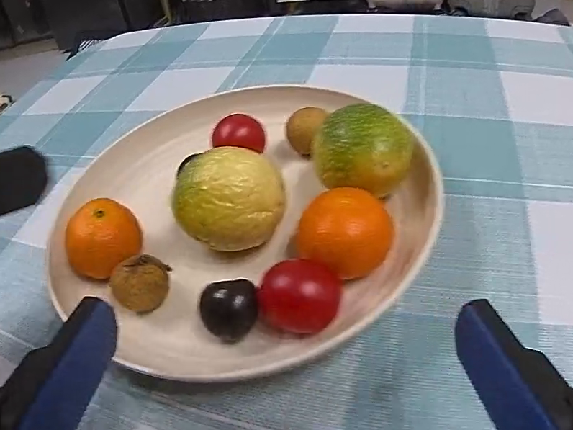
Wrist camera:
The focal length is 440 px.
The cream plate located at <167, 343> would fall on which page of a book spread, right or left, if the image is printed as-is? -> Left.
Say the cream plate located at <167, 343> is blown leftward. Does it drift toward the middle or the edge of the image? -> The edge.
